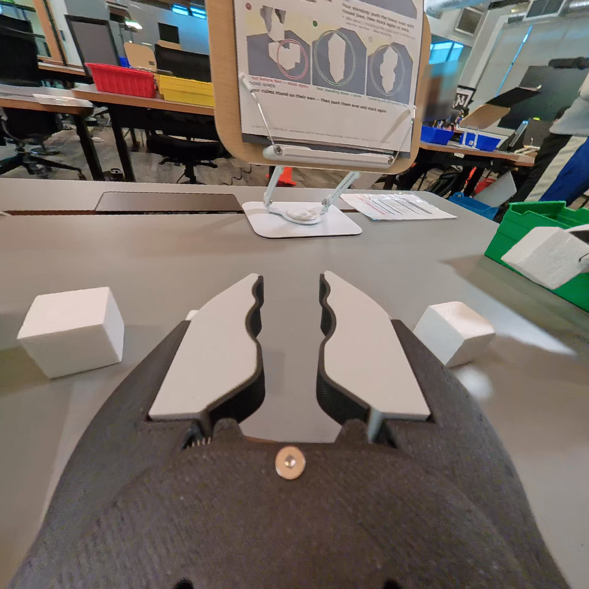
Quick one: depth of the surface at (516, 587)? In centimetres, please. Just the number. 3.6
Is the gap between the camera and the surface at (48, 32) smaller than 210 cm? No.
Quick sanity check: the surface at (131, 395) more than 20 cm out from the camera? No.
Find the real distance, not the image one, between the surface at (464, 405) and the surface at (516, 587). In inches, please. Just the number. 1.3
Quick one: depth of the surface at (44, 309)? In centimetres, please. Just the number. 19.0
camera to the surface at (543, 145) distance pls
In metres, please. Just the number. 1.326
